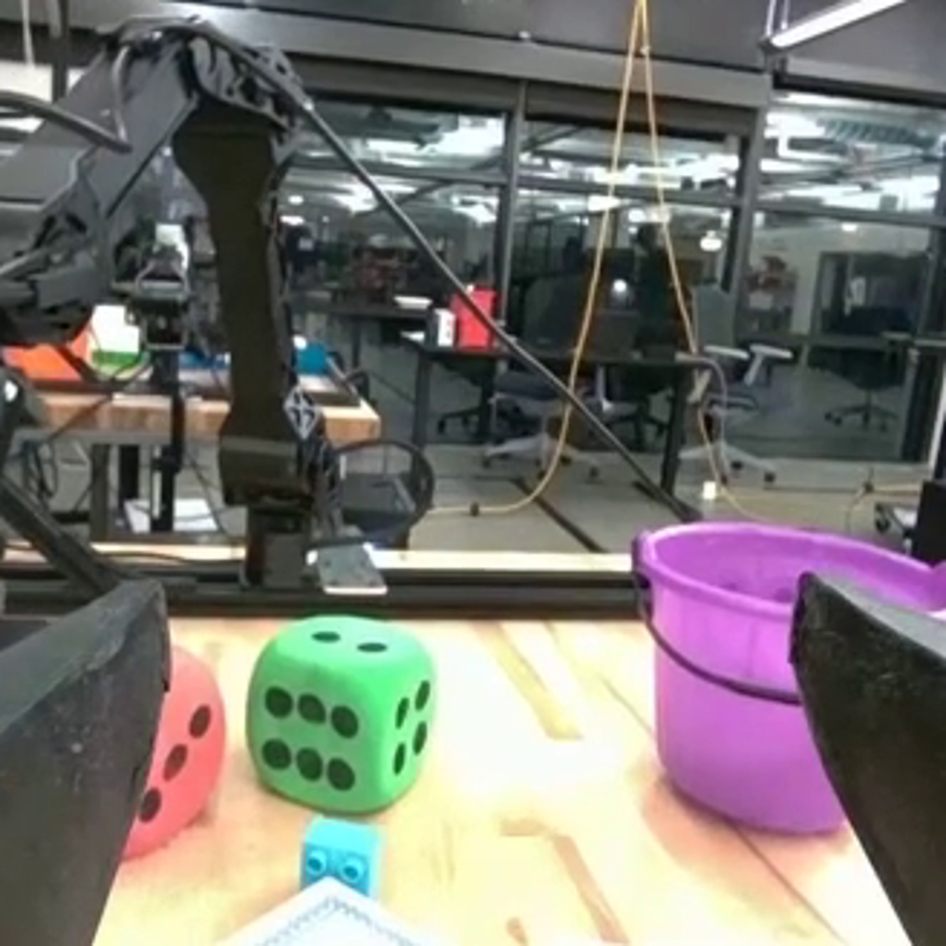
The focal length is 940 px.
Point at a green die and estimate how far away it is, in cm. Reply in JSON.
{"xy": [341, 682], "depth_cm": 46.3}
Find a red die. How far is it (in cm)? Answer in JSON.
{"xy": [194, 728], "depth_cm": 44.6}
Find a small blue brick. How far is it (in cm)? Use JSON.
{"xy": [341, 849], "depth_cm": 39.6}
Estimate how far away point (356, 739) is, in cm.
46.2
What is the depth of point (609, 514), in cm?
402.4
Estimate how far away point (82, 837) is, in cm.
8.4
